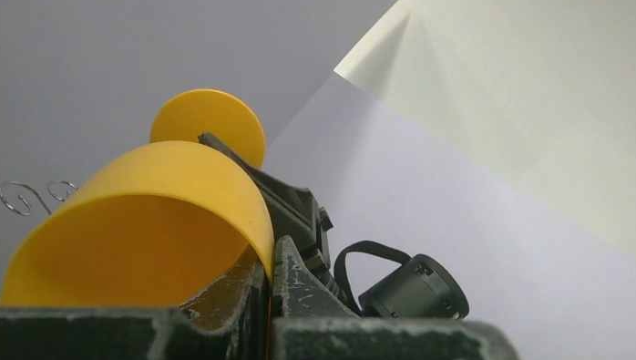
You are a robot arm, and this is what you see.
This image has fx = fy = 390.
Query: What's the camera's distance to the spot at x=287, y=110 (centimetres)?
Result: That's 106.0 cm.
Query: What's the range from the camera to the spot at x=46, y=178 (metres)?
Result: I'd say 0.670 m.
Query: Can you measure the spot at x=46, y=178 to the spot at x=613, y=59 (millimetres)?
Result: About 1217 mm, straight-line.
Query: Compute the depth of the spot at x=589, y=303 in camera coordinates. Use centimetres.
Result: Depth: 75.5 cm.
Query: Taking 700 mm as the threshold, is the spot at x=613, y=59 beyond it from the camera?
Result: Yes
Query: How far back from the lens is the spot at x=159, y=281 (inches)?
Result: Its depth is about 6.2 in.
